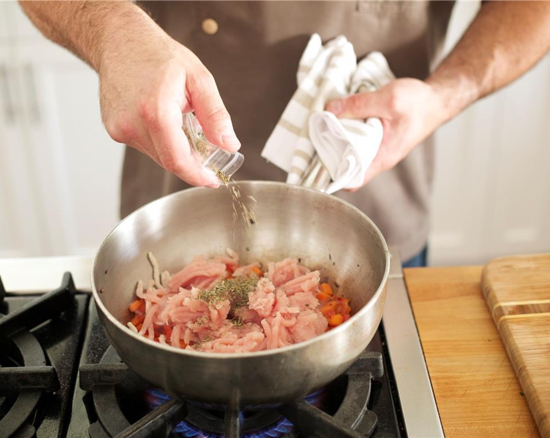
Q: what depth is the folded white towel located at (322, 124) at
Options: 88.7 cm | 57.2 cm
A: 88.7 cm
